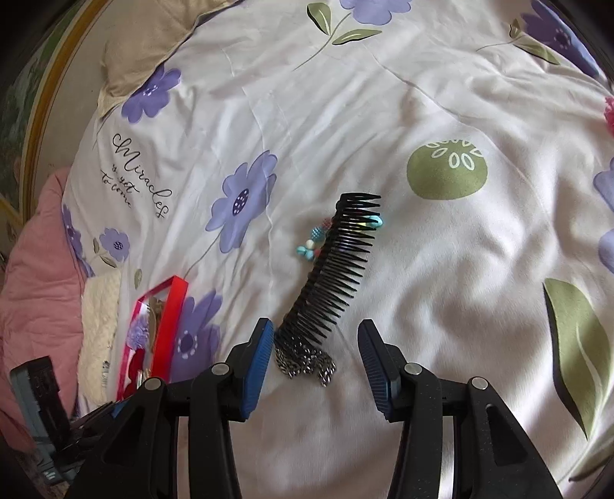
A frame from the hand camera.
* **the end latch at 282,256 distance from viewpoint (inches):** No end latch in view
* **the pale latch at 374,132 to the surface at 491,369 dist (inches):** Pale latch not visible
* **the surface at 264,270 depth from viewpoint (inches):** 9.7
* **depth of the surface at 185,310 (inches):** 12.1
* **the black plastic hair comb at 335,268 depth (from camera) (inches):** 6.9
